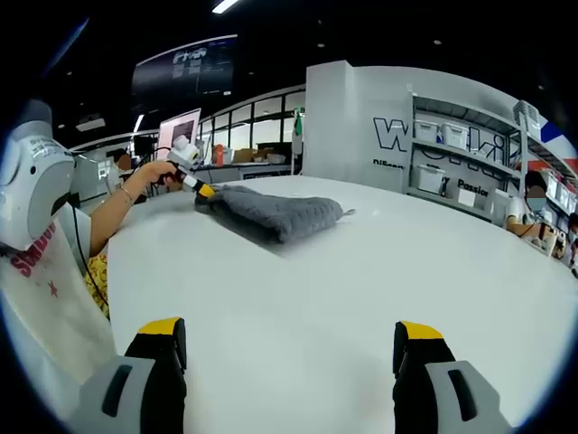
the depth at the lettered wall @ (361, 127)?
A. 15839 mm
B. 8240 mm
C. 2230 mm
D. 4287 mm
C.

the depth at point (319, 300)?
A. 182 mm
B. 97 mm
A.

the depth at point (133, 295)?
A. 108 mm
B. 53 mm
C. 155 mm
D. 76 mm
C.

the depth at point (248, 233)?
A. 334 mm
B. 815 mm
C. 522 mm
A.

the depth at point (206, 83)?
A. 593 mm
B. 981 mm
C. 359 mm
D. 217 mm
A.

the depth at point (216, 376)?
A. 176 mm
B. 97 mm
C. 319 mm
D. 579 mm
B.

